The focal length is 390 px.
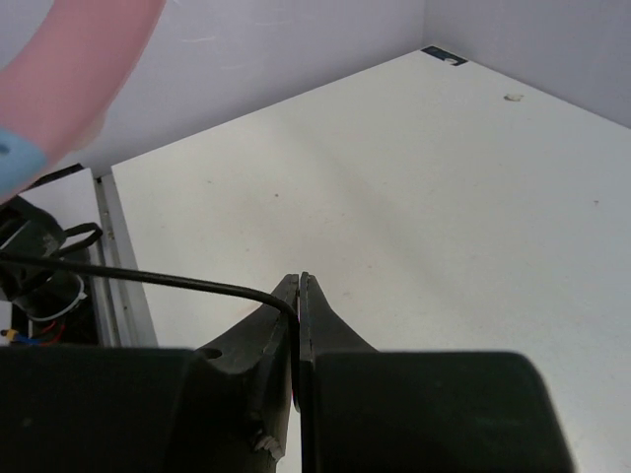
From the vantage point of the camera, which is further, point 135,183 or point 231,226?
point 135,183

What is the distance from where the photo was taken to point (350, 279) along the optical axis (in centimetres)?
43.9

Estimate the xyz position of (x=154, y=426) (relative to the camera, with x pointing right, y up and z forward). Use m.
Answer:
(-0.012, -0.014, 0.029)

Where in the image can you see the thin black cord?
[147,279]

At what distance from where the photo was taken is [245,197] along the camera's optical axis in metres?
0.562

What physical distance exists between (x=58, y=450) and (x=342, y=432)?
2.1cm

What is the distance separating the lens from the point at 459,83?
70.4cm

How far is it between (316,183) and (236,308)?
0.738 feet

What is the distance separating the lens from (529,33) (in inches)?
24.87

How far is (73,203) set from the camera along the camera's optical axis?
60.3 centimetres

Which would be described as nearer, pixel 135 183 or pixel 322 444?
pixel 322 444

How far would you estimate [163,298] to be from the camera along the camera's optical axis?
457 millimetres

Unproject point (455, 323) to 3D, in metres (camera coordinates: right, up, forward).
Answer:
(0.140, -0.081, 0.385)

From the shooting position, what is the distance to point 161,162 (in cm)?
65.5

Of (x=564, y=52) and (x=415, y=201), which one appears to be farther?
(x=564, y=52)

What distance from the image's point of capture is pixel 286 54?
72.4 cm

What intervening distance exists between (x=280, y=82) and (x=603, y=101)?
1.779ft

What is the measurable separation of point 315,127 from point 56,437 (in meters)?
0.669
